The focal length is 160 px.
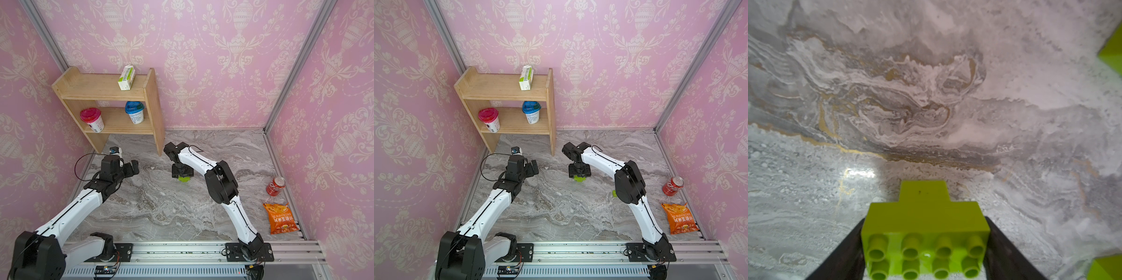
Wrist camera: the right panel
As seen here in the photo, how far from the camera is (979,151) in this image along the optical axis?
110mm

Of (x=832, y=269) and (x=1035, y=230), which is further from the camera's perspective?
(x=1035, y=230)

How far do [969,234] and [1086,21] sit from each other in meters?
0.121

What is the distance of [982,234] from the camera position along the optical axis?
0.269 ft

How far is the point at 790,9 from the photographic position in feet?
0.223

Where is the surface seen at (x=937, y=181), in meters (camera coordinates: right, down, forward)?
(0.001, 0.027, 0.112)

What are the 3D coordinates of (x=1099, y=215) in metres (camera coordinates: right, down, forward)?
(0.142, 0.061, 0.150)

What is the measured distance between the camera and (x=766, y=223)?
109 mm

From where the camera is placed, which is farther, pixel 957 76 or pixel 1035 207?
pixel 1035 207

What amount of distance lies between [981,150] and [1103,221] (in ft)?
0.456

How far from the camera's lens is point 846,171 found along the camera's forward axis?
0.103m

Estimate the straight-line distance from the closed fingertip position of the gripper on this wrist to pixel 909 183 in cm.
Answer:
2.7

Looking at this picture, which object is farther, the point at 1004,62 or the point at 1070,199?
the point at 1070,199

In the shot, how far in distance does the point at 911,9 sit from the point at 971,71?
4.2cm

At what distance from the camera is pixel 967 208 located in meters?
0.092

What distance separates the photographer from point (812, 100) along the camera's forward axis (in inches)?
3.30

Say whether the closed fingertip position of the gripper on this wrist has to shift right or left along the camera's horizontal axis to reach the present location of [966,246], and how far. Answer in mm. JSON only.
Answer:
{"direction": "right", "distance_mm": 23}

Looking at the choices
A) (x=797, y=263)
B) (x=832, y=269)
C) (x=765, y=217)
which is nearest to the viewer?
(x=832, y=269)

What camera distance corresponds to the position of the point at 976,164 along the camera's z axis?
11.4cm

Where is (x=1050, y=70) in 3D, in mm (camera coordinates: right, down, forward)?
(67, -38, 96)

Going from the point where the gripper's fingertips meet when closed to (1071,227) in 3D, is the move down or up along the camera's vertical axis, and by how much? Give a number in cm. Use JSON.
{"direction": "down", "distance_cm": 2.4}

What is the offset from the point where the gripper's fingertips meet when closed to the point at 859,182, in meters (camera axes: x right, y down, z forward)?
(-0.046, -0.021, 0.011)

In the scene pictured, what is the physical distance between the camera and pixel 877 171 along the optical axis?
106 mm

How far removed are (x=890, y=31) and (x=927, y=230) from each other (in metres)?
0.095

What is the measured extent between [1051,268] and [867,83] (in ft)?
0.771

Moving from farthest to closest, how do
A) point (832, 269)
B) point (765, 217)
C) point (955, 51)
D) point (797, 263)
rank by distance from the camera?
1. point (797, 263)
2. point (765, 217)
3. point (955, 51)
4. point (832, 269)

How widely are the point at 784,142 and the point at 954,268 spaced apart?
122mm
